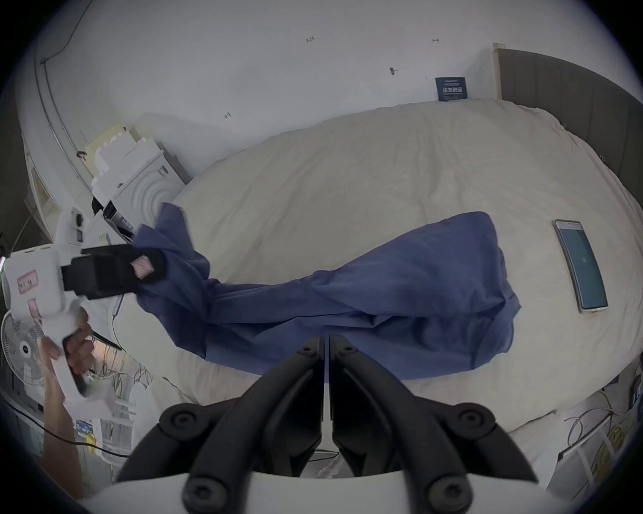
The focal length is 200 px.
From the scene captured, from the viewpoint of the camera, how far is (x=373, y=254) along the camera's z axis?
24.1 centimetres

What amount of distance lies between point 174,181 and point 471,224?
5.615 ft

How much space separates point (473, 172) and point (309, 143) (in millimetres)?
575

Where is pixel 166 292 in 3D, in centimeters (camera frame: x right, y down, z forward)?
(-17.6, 4.1, 18.5)

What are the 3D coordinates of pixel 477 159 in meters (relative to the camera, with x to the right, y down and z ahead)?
(0.334, -0.210, 0.317)

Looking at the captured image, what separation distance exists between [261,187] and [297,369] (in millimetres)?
567

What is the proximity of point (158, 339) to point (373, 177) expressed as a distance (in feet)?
1.970

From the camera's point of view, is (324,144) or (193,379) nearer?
(193,379)

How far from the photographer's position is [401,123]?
0.547 m

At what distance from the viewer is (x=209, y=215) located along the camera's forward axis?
1.947ft

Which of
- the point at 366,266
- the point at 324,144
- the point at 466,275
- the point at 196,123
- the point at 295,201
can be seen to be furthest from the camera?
the point at 196,123

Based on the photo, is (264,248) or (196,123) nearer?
(264,248)

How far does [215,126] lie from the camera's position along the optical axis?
103.9cm

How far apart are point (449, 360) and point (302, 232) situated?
300mm

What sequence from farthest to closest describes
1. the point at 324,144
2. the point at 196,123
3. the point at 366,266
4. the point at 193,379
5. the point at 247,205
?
the point at 196,123
the point at 324,144
the point at 247,205
the point at 193,379
the point at 366,266

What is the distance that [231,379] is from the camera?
240mm

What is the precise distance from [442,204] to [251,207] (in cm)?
44.1

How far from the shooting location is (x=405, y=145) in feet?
1.440

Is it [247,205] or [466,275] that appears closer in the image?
[466,275]

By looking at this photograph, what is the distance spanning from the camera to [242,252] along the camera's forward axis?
395mm

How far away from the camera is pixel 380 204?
1.101ft

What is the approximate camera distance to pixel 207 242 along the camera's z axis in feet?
1.584

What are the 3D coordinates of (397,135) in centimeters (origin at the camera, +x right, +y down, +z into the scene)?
(21.8, -34.8, 48.8)
